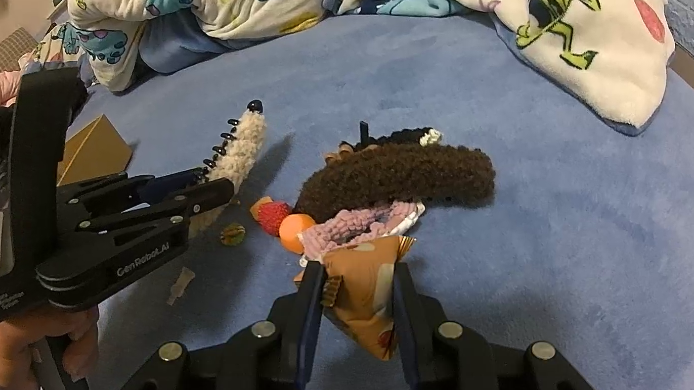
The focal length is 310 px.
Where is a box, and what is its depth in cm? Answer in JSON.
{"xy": [95, 152], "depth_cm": 29.9}
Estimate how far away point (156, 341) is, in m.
0.17
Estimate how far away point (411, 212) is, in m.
0.18
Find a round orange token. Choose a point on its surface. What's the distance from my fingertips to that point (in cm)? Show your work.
Where the fingertips would meet: pixel (357, 273), depth ≈ 12.9 cm
Round orange token: pixel (295, 223), depth ≈ 19.2 cm
Ahead = object depth - fingertip depth = 19.2 - 12.9 = 6.3 cm
Right of the fingertips ≈ -3.9 cm
Down from the fingertips ≈ -1.4 cm
Straight-line distance = sqrt(ahead^2 + right^2 + down^2) = sqrt(6.3^2 + (-3.9)^2 + (-1.4)^2) = 7.5 cm
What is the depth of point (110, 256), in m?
0.10
